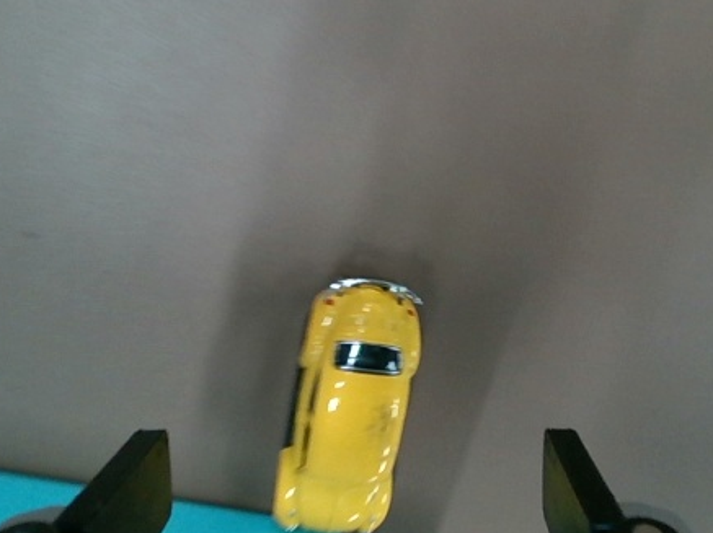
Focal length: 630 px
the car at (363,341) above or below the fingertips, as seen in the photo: Above.
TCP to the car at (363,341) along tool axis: 6 centimeters.
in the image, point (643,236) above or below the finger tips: Above.
